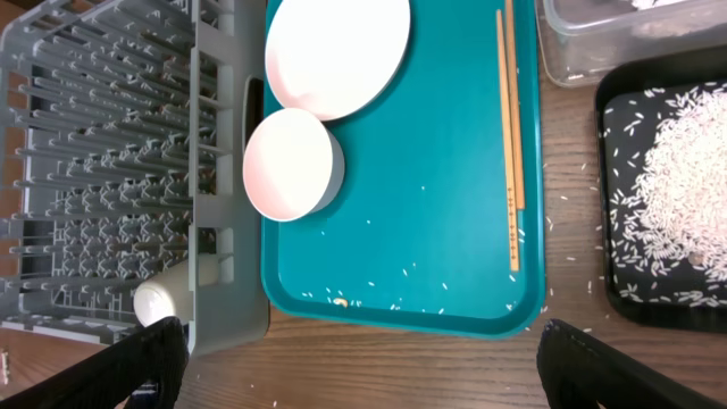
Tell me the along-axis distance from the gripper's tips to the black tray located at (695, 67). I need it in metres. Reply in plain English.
For the fingertips to be even with the black tray located at (695, 67), the arm must advance 0.209 m.

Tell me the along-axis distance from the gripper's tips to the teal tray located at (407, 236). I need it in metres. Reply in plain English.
For the fingertips to be even with the teal tray located at (407, 236), the arm must advance 0.252 m.

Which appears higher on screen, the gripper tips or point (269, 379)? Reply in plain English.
The gripper tips are higher in the picture.

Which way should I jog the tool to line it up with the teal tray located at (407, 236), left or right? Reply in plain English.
Relative to the end effector, the teal tray located at (407, 236) falls on the right.

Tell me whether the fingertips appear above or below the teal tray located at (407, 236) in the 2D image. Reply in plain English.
In the 2D image, the fingertips are below the teal tray located at (407, 236).

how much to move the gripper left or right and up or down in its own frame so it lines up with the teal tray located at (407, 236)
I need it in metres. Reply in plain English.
The sideways and vertical offset from the gripper's axis to the teal tray located at (407, 236) is 0.046 m to the right and 0.114 m down.

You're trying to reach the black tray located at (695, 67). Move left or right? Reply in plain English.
To center on the black tray located at (695, 67), the arm must translate right.

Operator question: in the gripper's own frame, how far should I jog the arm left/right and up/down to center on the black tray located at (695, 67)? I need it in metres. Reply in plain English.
The sideways and vertical offset from the gripper's axis to the black tray located at (695, 67) is 0.240 m to the right and 0.051 m up.

